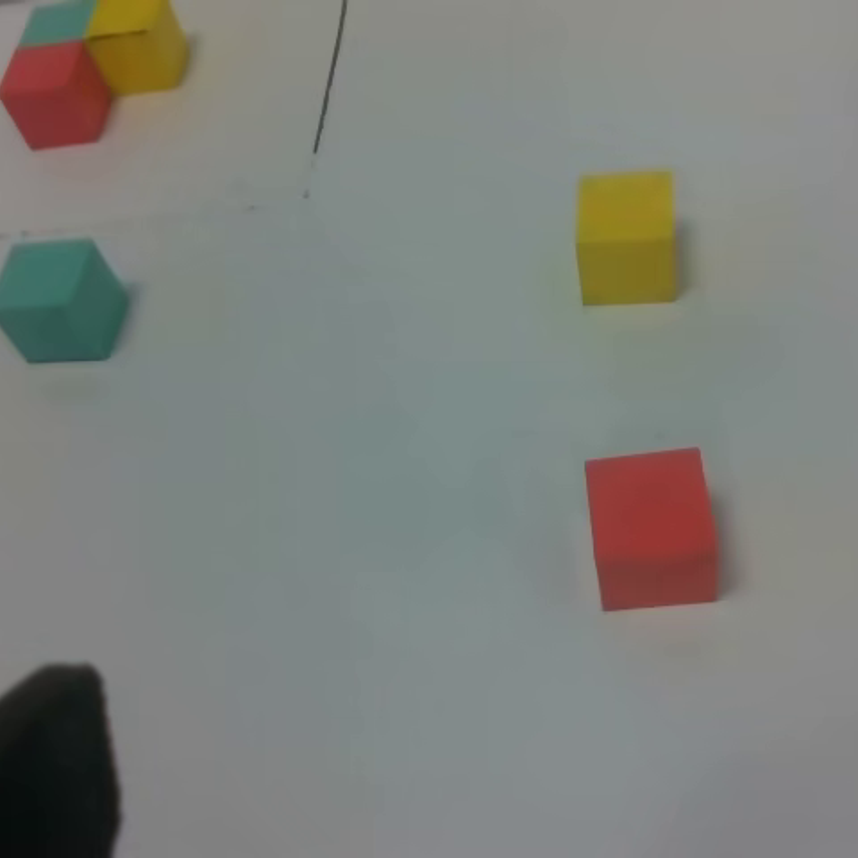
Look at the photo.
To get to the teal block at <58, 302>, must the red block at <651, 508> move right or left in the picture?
Left

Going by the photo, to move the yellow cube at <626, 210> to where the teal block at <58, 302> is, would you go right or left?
Left

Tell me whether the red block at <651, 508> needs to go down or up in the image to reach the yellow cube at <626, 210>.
Up

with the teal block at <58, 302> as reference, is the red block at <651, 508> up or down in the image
Down

